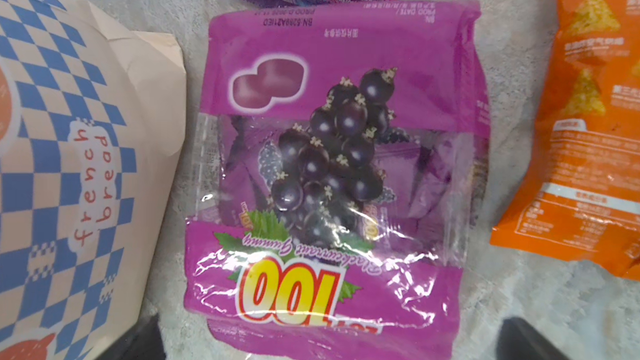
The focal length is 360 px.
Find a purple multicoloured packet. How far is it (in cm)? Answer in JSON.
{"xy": [339, 91], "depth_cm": 15.9}
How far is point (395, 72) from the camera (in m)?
0.152
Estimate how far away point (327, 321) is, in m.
0.156
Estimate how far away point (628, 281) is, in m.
0.164
